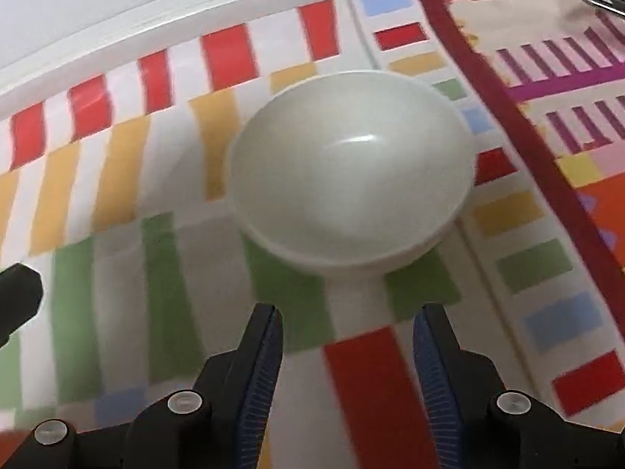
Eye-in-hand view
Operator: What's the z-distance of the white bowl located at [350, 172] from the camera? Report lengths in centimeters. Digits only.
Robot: 26.9
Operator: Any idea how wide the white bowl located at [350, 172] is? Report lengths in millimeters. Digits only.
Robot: 119
